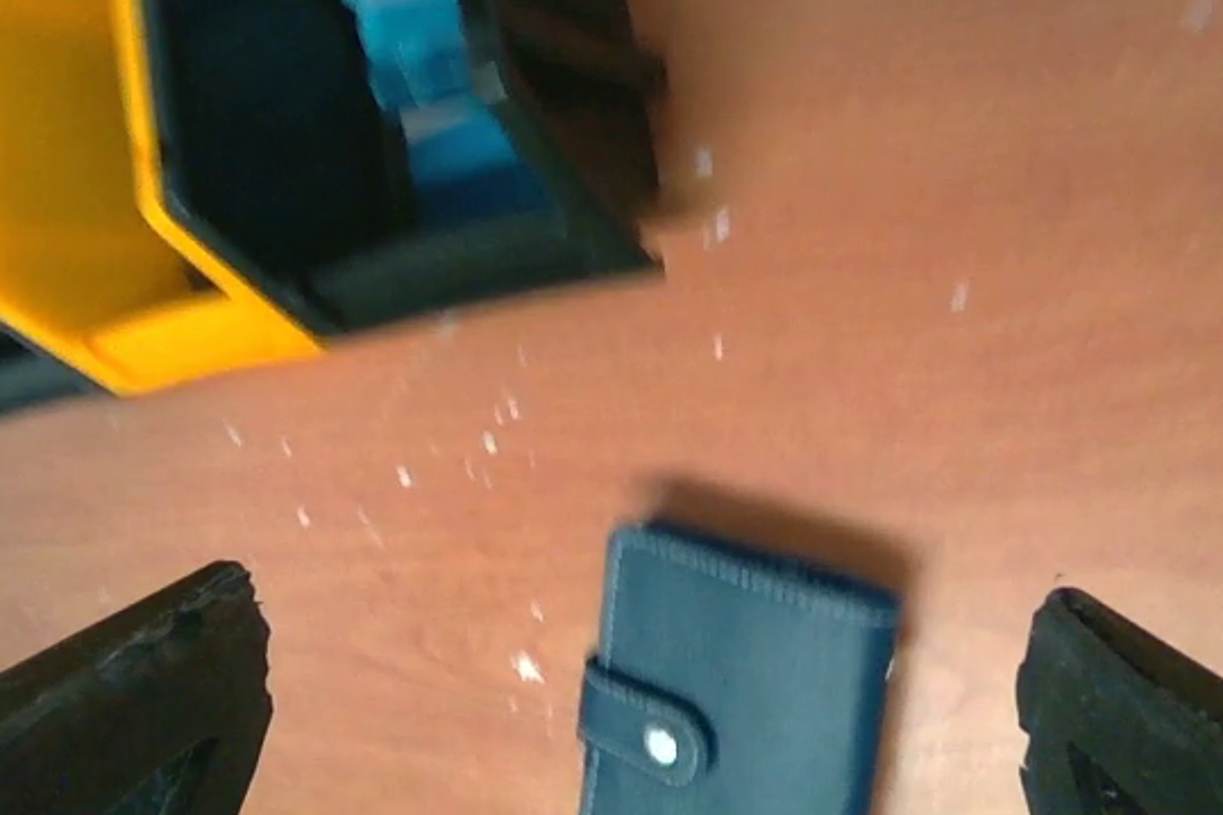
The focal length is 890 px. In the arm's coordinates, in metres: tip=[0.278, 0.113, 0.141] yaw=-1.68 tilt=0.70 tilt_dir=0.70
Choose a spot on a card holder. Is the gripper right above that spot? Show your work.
Card holder: pixel (734, 698)
Going straight down, the gripper lands at: (952, 434)
Gap right in the image ≈ -0.048 m
Gap up in the image ≈ -0.066 m
Image right, in the arm's axes = (cos(yaw), sin(yaw)) = (cos(-1.68), sin(-1.68)) = (-0.109, -0.994)
Image up, in the arm's axes = (-sin(yaw), cos(yaw)) = (0.994, -0.109)
Move = gap right × image right + gap up × image up = -0.048 × (-0.109, -0.994) + (-0.066) × (0.994, -0.109) = (-0.060, 0.055) m
Target = tip + move = (0.278, 0.113) + (-0.060, 0.055) = (0.218, 0.168) m
Distance to move = √((-0.060)² + 0.055²) = 0.081 m
Lined up (within 0.02 m)? 0.081 ≥ 0.02, so no
